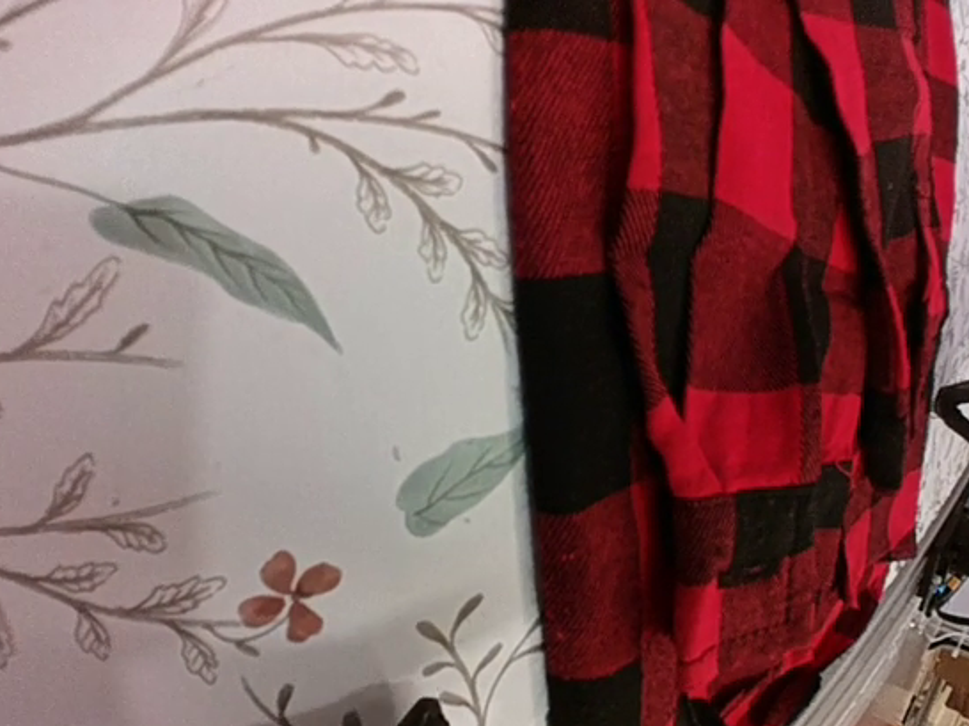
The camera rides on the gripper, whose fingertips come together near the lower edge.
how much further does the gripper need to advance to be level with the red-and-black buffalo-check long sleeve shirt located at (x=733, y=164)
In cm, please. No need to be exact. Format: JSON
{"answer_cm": 6}

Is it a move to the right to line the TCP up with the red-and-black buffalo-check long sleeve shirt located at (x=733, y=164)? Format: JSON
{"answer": true}

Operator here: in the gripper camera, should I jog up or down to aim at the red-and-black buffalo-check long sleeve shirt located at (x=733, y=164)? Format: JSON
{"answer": "up"}

